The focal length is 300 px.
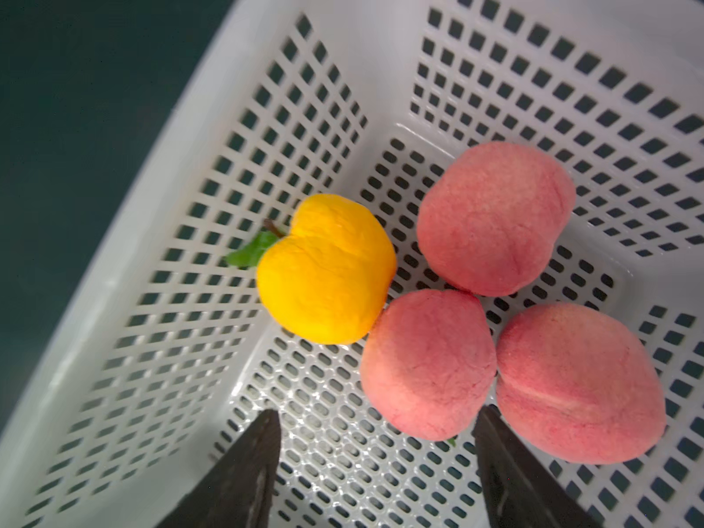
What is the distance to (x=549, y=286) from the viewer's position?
184 millimetres

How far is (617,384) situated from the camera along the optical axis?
122 mm

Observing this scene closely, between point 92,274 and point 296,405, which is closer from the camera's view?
point 92,274

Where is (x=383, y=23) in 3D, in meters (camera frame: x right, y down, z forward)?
(0.015, -0.105, 0.136)

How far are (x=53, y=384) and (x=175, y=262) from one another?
0.062m

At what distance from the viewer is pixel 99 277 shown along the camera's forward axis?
0.119 meters

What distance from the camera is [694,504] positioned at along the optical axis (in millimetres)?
122

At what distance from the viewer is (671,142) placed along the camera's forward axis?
11.2 centimetres

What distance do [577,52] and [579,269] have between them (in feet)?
0.406

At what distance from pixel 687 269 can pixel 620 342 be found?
0.075 meters

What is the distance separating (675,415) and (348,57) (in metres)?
0.233

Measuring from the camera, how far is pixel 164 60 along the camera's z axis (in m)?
0.236

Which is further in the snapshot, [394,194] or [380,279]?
[394,194]

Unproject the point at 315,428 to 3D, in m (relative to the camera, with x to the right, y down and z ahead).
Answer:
(-0.025, 0.108, 0.213)

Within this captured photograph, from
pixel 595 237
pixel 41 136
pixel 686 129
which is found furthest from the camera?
pixel 41 136

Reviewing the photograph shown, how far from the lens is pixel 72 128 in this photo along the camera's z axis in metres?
0.251

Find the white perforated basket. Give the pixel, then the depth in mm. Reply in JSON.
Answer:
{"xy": [132, 293], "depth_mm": 125}

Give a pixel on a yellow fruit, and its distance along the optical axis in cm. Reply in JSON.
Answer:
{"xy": [325, 269], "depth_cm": 13.6}

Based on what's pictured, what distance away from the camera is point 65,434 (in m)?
0.135
